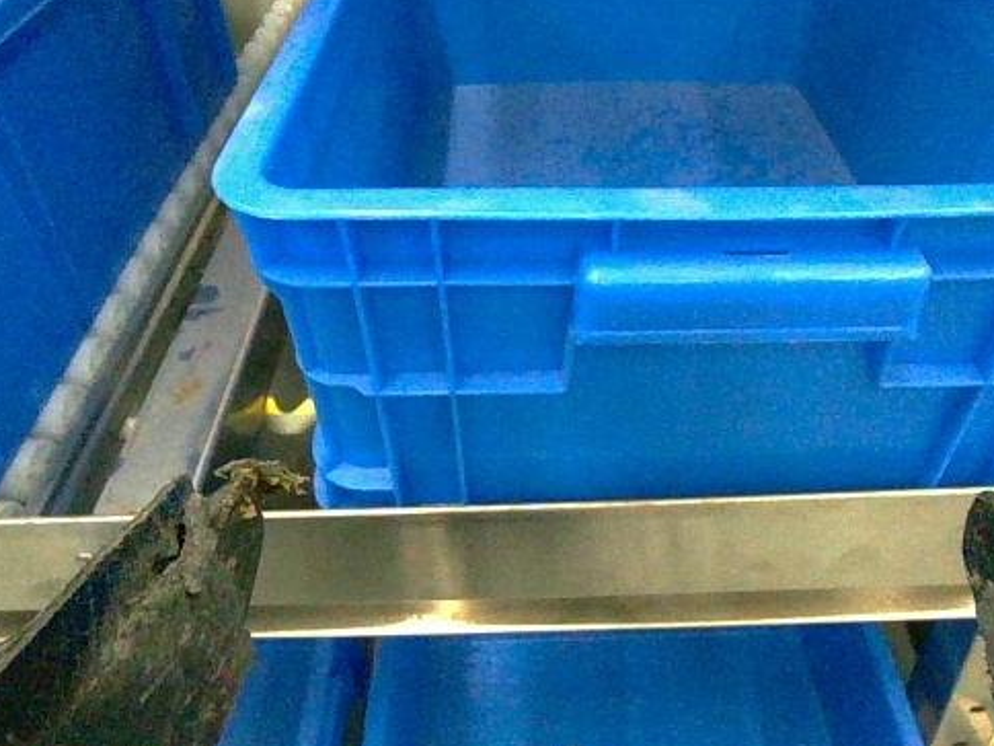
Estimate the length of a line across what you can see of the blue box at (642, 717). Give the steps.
True span ≈ 42.2 cm
Edge pixels: (368, 717), (910, 717)
Span in pixels = 910 − 368 = 542 px
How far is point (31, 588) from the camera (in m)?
0.344
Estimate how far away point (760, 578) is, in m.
0.333
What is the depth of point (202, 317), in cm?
45.9
